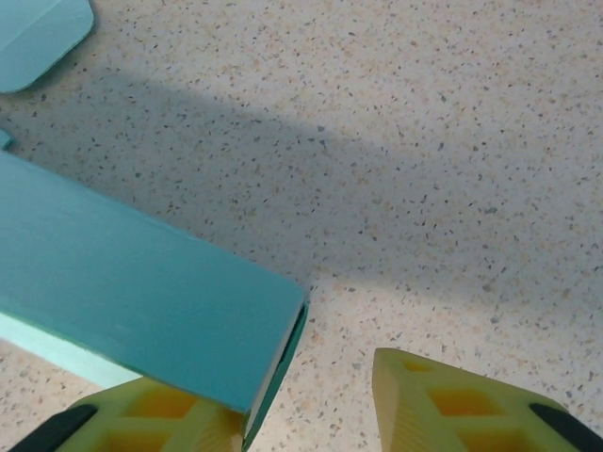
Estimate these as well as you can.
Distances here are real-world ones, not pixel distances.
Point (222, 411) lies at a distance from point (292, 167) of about 160 mm.
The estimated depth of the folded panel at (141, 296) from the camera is 73 mm.
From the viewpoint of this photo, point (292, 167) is 214 mm away.
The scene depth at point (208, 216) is 208 mm.
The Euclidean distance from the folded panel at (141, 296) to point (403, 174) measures 173 mm.
